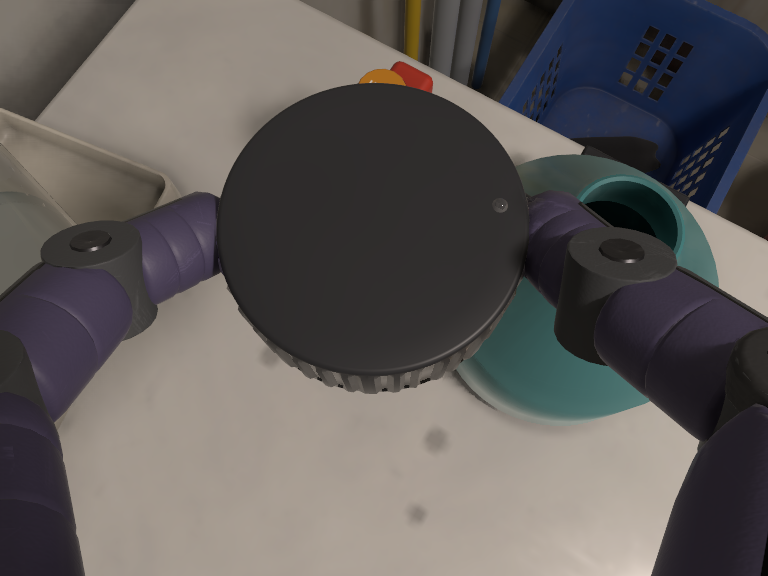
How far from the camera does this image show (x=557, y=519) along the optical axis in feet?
1.288

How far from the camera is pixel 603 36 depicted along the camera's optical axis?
1316mm

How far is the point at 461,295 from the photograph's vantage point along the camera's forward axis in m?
0.120

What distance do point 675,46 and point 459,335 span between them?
1.340 meters

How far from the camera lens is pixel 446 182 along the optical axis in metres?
0.127

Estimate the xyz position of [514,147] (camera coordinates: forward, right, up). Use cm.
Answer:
(46.0, 8.9, 9.5)

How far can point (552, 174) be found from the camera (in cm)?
34.6

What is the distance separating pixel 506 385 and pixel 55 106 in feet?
1.199

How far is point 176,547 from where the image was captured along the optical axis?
0.391m

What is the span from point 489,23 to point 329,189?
1.223 m

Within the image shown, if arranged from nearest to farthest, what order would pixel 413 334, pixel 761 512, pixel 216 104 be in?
pixel 761 512, pixel 413 334, pixel 216 104

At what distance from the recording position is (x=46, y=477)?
77 millimetres

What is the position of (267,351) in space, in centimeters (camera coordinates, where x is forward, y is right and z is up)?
(42.2, -7.3, -4.0)

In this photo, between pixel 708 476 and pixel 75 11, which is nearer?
pixel 708 476

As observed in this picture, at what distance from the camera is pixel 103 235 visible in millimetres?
116

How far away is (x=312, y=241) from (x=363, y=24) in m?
0.947

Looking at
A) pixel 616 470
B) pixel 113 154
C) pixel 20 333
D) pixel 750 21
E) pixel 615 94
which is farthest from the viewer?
pixel 615 94

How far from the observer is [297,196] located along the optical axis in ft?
0.414

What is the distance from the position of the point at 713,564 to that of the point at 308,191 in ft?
0.292

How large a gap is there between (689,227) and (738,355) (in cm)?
28.1

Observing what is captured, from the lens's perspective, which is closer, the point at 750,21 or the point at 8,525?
the point at 8,525

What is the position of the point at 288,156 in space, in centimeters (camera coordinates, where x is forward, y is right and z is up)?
(12.9, -1.8, 2.5)

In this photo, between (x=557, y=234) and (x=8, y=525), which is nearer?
(x=8, y=525)
